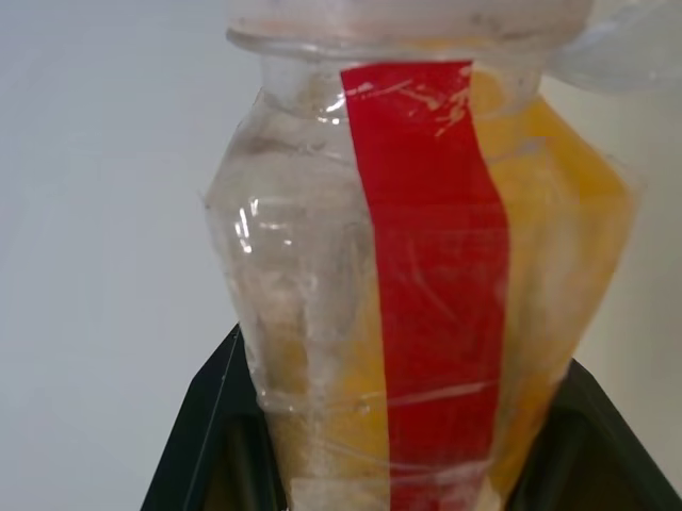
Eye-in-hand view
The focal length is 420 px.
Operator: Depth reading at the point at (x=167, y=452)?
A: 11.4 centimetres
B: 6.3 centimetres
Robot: B
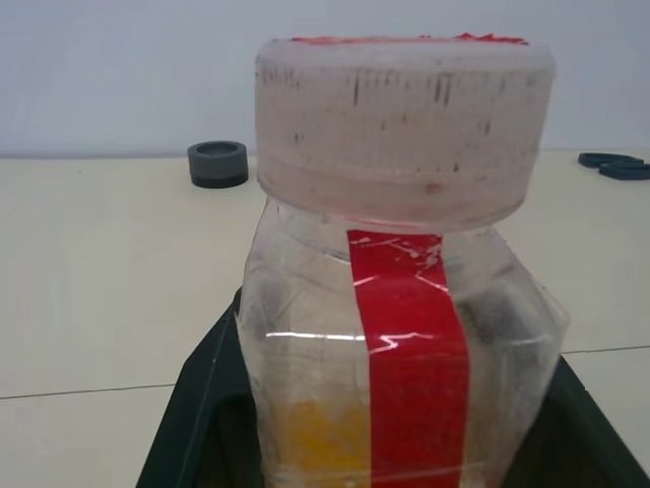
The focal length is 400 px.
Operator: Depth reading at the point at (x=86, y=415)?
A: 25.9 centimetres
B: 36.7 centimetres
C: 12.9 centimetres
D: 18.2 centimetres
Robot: D
